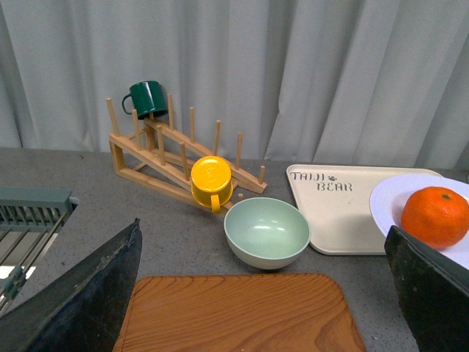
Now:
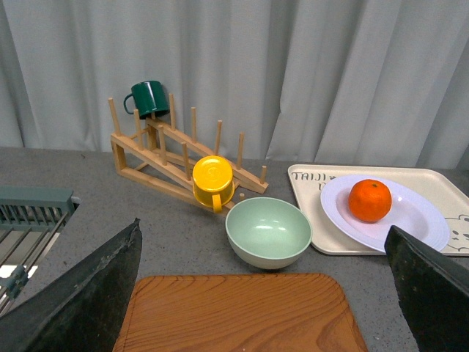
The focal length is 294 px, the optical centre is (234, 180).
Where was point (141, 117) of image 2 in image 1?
[139, 117]
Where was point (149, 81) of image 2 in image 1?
[148, 81]
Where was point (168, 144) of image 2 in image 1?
[166, 144]
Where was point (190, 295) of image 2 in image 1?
[189, 296]
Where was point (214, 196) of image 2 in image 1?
[212, 197]
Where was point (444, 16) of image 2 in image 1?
[442, 16]
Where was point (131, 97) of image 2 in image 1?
[129, 98]
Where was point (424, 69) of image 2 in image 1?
[422, 69]
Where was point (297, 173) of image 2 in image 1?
[295, 173]
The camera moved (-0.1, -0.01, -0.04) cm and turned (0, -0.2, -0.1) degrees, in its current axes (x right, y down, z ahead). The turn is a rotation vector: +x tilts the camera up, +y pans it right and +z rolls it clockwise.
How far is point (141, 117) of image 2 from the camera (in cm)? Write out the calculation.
In image 1: (139, 117)
Lens distortion: small
Without the rotation = (139, 117) rotated by (0, 0.2, 0.1) degrees = (140, 117)
Disparity in x = 140 − 141 = -1 px, too small to triangulate
Depth ≈ 65.4 cm
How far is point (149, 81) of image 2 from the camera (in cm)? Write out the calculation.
In image 1: (148, 81)
Lens distortion: small
Without the rotation = (148, 81) rotated by (0, 0.2, 0.1) degrees = (149, 81)
Disparity in x = 149 − 149 = 0 px, too small to triangulate
Depth ≈ 62.5 cm
